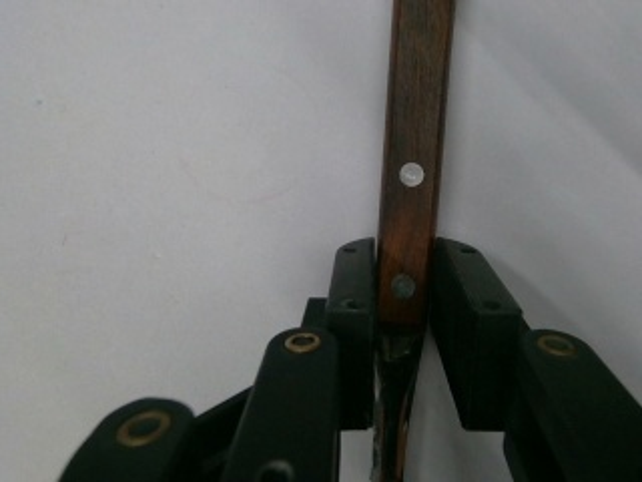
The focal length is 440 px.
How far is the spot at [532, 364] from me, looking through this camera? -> 5.9 cm
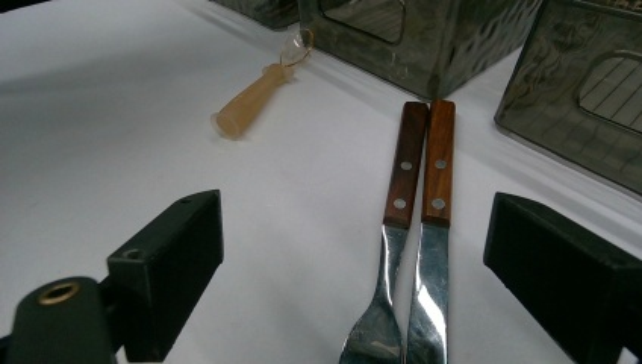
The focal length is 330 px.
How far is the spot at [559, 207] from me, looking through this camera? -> 16.6 cm
